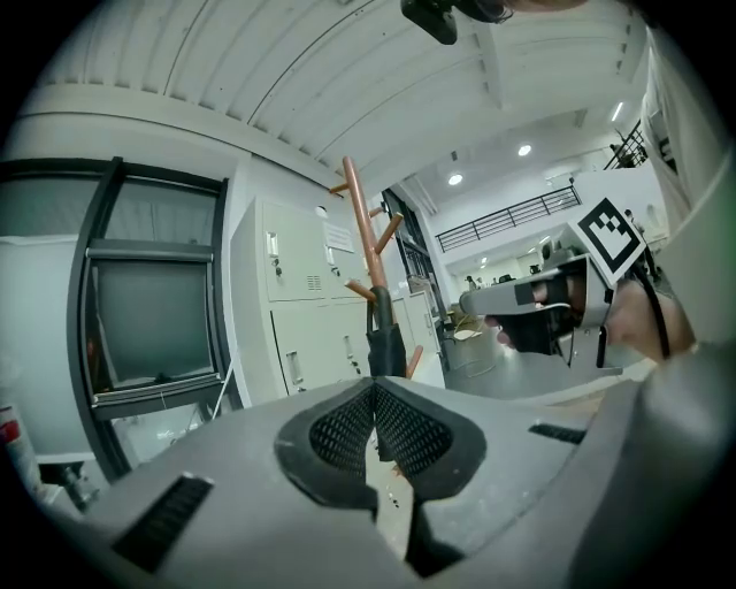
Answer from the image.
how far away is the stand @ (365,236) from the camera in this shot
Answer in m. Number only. 0.38
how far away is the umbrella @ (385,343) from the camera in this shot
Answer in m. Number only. 0.29
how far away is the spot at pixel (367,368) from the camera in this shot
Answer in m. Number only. 0.85
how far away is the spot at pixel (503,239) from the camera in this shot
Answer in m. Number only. 5.50
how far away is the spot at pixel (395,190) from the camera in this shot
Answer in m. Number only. 5.02
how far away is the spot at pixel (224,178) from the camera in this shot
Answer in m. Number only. 1.04
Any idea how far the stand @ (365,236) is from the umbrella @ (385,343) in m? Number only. 0.23
